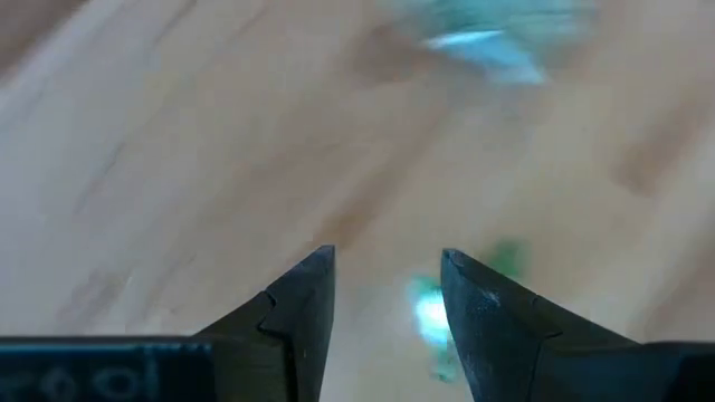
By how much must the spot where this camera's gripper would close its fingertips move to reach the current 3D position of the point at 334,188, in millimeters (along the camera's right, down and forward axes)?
(-18, -24, 5)

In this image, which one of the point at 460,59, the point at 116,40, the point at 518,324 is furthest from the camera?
the point at 460,59

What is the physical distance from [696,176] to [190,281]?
20.5 cm

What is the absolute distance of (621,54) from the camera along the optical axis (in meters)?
0.137

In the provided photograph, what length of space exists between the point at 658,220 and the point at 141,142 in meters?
0.197

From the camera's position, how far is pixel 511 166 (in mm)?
130

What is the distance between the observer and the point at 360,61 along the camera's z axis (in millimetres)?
112

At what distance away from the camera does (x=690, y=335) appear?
0.548ft

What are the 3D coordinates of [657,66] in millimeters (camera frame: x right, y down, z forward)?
(118, -55, 142)

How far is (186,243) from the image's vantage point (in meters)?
0.106

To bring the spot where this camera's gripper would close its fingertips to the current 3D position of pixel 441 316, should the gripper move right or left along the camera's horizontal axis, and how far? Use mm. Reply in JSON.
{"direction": "right", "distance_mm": 19}

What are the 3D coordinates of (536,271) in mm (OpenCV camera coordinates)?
(68, 26, 139)

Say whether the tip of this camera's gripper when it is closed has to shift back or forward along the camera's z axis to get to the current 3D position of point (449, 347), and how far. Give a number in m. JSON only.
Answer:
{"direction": "forward", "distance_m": 0.024}

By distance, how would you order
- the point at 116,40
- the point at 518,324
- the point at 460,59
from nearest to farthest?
the point at 518,324 → the point at 116,40 → the point at 460,59

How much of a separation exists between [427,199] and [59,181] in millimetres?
107

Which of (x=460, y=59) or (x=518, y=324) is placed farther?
(x=460, y=59)

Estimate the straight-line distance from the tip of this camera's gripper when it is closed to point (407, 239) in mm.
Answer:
17

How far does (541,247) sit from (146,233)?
0.446 feet

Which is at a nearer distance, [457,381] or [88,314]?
[88,314]

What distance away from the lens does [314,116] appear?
111 mm

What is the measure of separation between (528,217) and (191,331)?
0.122 metres

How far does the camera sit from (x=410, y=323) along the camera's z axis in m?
0.128

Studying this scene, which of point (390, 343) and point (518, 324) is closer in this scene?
point (518, 324)

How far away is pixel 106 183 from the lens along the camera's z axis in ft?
0.324

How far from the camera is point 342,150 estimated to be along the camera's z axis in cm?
11.4

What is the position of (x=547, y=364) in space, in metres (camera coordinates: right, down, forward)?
(0.031, 0.026, 0.059)

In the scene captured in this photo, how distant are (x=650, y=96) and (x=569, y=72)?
0.136ft
